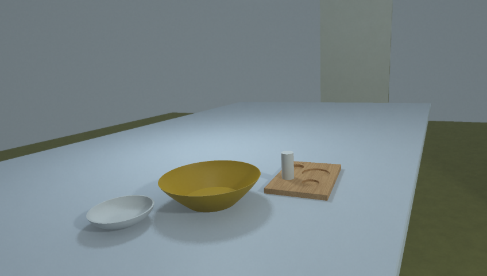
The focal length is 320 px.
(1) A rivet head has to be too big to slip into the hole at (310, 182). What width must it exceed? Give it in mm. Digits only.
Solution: 32
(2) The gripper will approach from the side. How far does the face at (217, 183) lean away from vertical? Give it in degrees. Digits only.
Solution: 48
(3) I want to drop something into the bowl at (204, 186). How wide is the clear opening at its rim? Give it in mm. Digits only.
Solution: 173
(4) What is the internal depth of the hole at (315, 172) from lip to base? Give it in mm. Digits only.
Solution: 4
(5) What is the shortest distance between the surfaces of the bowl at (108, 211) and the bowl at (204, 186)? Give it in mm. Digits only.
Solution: 22
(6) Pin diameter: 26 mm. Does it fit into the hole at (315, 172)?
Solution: Yep.
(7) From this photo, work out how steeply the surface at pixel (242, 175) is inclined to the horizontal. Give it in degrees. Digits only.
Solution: 47
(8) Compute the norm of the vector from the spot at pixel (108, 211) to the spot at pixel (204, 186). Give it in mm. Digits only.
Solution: 172
